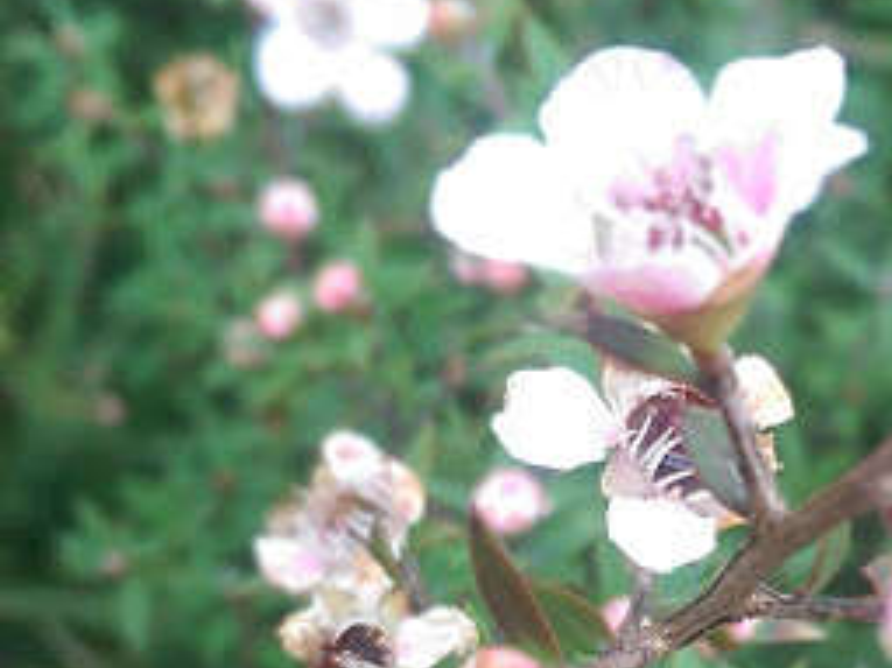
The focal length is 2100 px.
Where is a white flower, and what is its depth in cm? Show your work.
Position in the image: (655, 180)
Endpoints: (435, 225), (865, 138)
Size in the image = √((865 − 435)² + (225 − 138)²) = 439 px
Physical size ≈ 1.7 cm
Distance = focal length × physical size ÷ size in the image = 2100 × 1.7 ÷ 439 = 8.1 cm
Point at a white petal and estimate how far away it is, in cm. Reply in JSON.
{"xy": [620, 113], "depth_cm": 8.2}
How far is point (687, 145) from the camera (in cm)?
8.3
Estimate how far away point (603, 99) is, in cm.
8.2
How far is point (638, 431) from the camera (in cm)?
8.7
